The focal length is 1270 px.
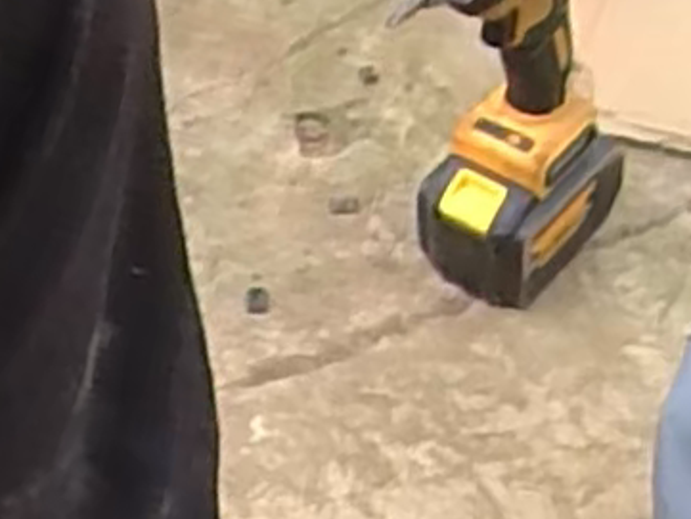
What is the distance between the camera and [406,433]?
69.6cm

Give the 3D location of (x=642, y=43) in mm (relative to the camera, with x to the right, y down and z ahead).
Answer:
(216, -157, 909)

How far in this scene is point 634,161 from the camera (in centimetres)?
81.9

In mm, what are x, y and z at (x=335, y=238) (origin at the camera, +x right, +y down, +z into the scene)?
(-6, -13, 794)

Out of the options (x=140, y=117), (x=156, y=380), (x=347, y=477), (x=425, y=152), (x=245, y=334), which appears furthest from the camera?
(x=425, y=152)

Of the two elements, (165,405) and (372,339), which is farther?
(372,339)

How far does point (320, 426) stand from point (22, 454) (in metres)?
0.400

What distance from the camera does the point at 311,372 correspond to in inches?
28.60

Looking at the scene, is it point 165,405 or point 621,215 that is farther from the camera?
point 621,215

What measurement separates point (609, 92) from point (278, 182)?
0.252 m

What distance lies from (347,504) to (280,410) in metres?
0.069

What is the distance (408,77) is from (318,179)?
10.6 centimetres

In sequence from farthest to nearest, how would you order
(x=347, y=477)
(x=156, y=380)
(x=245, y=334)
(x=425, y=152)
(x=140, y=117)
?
(x=425, y=152) → (x=245, y=334) → (x=347, y=477) → (x=156, y=380) → (x=140, y=117)

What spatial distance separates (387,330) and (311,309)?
4.8cm

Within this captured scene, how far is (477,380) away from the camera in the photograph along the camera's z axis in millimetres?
715

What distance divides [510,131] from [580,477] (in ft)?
0.635

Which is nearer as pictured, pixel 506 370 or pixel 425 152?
pixel 506 370

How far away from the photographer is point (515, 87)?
725mm

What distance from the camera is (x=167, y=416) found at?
355 mm

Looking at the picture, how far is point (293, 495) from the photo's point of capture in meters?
0.671

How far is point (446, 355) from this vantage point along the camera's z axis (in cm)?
72.8

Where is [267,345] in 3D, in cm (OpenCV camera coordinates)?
(-4.5, 4.9, 74.0)

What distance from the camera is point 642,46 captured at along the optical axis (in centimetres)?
90.8
